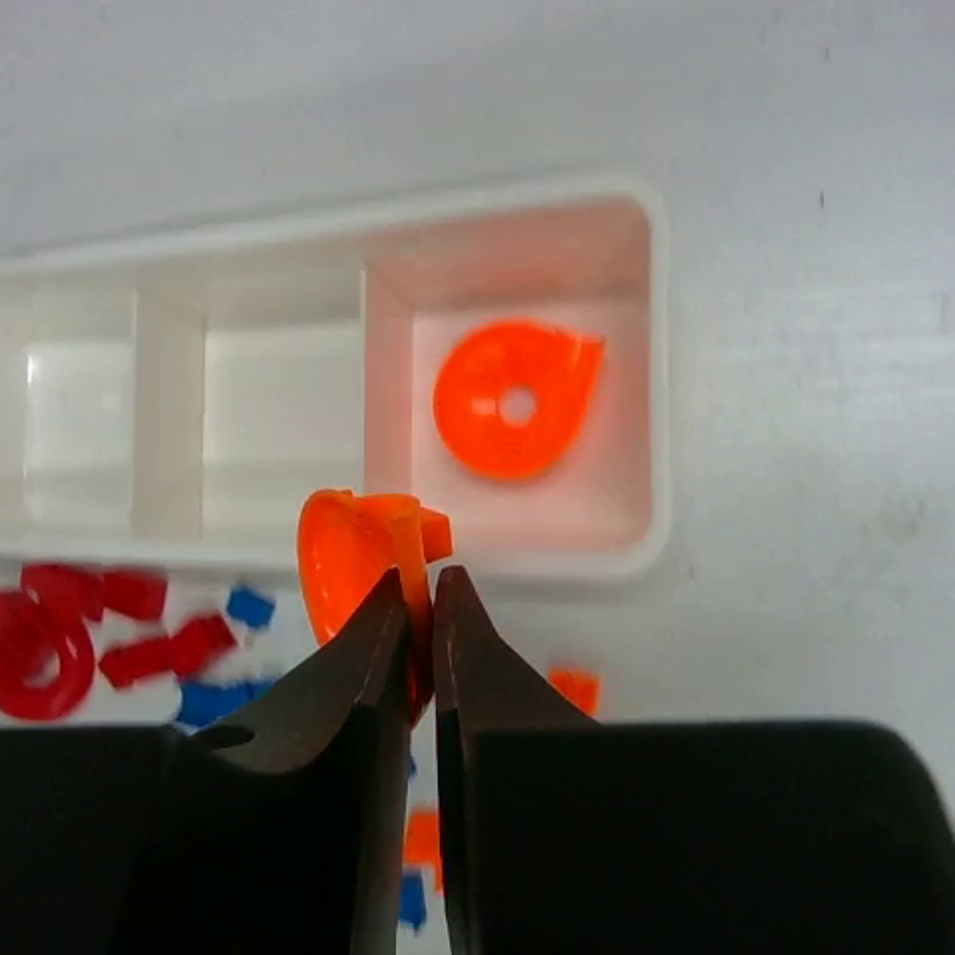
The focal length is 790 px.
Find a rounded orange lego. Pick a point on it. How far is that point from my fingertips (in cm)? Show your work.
Where the fingertips would meet: at (427, 585), depth: about 14.9 cm
Rounded orange lego: at (516, 359), depth: about 24.0 cm
Ahead = object depth - fingertip depth = 24.0 - 14.9 = 9.1 cm
Right of the fingertips: about 2.4 cm
Down from the fingertips: about -5.7 cm
Total distance = sqrt(ahead^2 + right^2 + down^2) = sqrt(9.1^2 + 2.4^2 + (-5.7)^2) = 11.0 cm
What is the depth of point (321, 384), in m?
0.282
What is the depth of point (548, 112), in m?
0.259
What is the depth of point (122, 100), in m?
0.323
